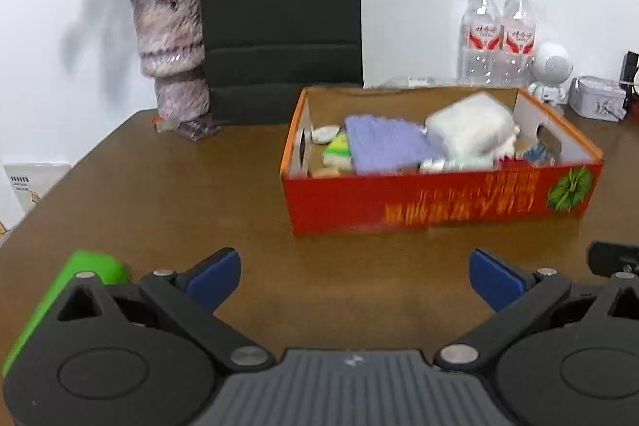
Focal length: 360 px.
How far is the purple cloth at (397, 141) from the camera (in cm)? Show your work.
True size ≈ 9.2 cm
Edges: (348, 145), (426, 139)
Size in the image = √((426 - 348)² + (145 - 139)²) = 78 px
Distance = focal length · true size / size in the image = 360 · 9.2 / 78 = 42.5 cm
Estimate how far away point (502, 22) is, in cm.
54.2
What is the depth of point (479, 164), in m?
0.348
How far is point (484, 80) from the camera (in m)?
0.588
